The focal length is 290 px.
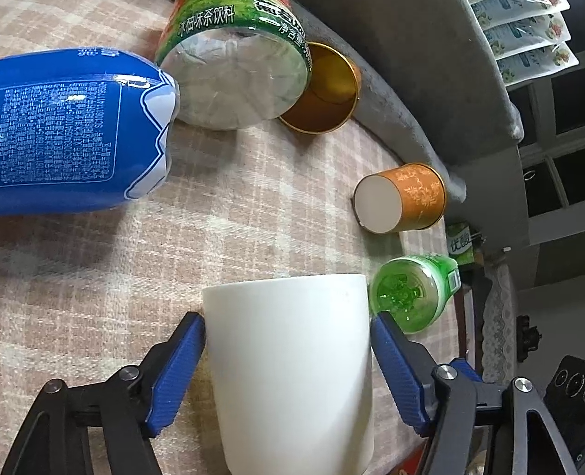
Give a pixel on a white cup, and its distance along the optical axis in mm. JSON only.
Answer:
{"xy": [289, 377], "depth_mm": 82}

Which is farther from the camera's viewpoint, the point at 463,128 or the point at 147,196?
the point at 463,128

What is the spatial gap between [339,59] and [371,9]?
0.116 meters

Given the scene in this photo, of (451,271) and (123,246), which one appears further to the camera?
(451,271)

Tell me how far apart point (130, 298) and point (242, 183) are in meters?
0.094

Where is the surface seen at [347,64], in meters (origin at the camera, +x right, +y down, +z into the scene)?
(0.037, -0.117, 0.165)

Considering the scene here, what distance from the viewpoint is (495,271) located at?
0.925 m

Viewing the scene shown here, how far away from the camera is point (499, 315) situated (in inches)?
33.78

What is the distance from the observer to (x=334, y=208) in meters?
0.228

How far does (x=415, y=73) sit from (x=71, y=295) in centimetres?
37.1

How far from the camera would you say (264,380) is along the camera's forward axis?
8.3cm

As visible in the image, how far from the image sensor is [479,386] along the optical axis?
6.5 cm

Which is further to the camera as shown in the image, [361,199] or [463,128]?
[463,128]

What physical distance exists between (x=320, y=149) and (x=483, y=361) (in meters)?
1.071

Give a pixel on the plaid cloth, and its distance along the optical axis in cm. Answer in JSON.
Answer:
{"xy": [62, 294], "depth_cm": 8.6}

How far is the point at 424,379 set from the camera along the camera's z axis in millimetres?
68

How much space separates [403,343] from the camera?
0.087m

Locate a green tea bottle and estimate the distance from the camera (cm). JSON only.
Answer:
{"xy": [239, 68], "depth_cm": 11.3}

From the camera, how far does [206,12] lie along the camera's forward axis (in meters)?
0.088

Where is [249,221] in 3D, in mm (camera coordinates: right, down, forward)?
(-25, -9, 166)
